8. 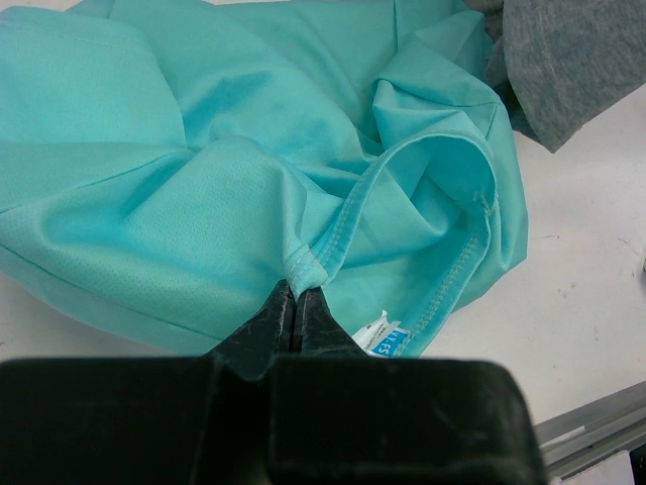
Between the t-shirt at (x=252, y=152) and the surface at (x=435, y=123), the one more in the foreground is the t-shirt at (x=252, y=152).
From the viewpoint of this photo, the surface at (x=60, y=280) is 16 cm away.
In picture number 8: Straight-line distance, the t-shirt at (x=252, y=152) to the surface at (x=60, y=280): 9 cm.
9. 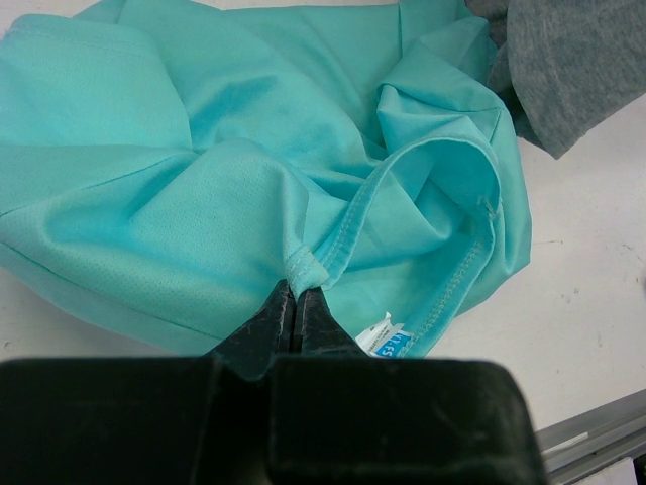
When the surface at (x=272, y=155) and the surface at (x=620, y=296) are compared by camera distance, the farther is the surface at (x=620, y=296).
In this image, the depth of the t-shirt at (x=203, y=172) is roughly 17 cm.
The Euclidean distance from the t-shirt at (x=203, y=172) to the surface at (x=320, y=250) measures 6 cm.
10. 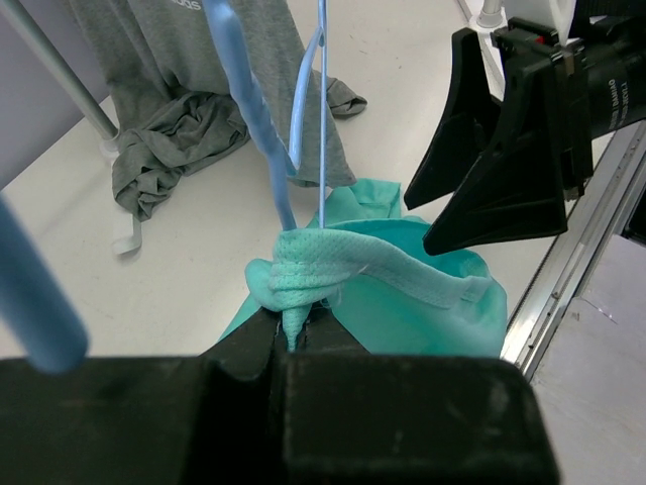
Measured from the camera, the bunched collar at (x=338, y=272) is 11 cm away.
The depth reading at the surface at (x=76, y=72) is 63 cm.
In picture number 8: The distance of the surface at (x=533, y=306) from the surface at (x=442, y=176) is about 19 cm.
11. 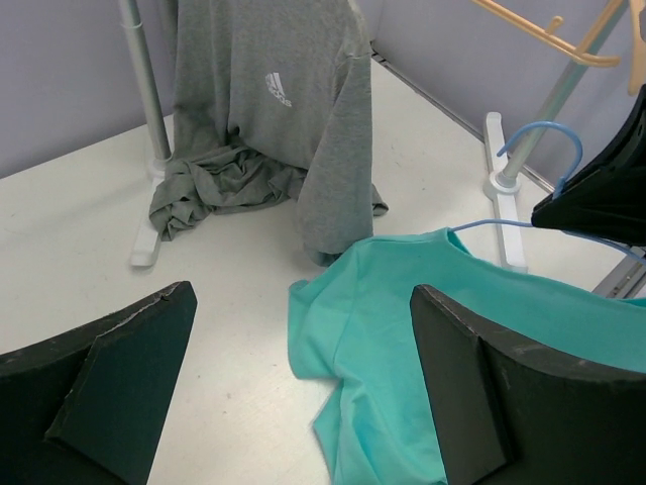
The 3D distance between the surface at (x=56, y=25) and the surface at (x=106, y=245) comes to 31 cm.
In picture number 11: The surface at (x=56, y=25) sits 54 cm from the camera.
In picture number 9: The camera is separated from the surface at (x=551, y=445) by 33 cm.
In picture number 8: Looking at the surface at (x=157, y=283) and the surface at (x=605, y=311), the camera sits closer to the surface at (x=157, y=283).
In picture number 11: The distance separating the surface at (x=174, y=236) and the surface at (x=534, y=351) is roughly 58 cm.
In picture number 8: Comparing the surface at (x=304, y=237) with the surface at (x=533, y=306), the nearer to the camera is the surface at (x=304, y=237).
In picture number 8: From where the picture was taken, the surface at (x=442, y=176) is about 24 cm away.
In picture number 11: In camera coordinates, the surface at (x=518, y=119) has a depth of 77 cm.
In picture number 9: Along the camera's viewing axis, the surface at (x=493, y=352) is 32 cm out.
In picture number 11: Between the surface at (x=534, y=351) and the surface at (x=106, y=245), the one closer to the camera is the surface at (x=534, y=351).
